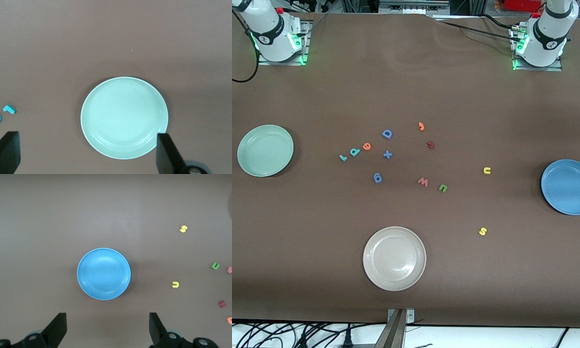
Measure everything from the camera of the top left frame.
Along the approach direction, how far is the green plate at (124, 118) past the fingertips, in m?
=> About 0.371 m.
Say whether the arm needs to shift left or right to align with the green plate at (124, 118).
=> Right.
